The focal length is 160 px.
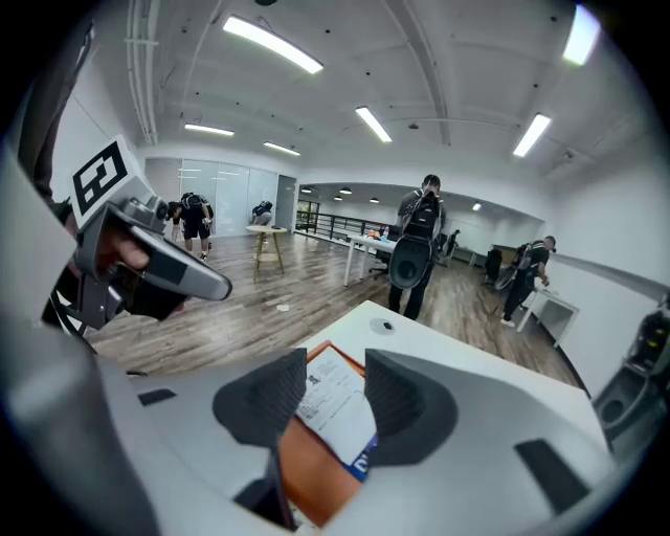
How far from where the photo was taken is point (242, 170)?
4088 millimetres

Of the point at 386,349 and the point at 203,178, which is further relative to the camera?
the point at 203,178

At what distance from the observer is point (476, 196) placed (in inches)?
111.23

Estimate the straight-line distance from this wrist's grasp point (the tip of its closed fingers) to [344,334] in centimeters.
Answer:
24.6

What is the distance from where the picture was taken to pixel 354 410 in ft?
0.372

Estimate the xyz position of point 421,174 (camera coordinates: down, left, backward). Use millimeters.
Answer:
(-2501, -2188, -3444)

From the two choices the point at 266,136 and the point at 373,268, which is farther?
the point at 266,136

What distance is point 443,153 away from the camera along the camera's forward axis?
2.945m

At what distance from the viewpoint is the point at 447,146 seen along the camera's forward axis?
110.78 inches

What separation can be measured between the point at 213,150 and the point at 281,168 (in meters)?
2.407

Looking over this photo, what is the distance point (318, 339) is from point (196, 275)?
25.6 cm

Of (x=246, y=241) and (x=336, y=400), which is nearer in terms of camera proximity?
(x=336, y=400)

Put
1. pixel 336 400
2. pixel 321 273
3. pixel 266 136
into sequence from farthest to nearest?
pixel 266 136 → pixel 321 273 → pixel 336 400

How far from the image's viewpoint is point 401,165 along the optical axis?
364.8 centimetres

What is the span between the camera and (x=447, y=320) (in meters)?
1.778

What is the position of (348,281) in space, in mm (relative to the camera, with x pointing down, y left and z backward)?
(155, -166, -2330)

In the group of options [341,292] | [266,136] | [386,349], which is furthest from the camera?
[266,136]

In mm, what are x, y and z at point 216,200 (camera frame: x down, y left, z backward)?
(-2085, 3578, -3797)

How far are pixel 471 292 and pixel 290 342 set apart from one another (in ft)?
12.422

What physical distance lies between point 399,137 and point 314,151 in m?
3.067

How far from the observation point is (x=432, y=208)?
1221 mm

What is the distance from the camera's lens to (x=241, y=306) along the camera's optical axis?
1515mm

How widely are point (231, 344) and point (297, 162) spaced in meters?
6.535

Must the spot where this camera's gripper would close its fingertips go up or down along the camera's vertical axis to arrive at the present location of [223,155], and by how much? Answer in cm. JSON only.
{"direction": "up", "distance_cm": 347.8}

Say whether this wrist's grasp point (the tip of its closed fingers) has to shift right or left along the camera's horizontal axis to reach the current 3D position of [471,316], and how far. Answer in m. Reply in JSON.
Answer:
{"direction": "right", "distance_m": 2.045}

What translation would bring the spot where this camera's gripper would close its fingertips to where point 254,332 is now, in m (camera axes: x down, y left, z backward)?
(0.482, 0.703, -1.126)

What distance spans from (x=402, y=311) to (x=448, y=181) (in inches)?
139.91
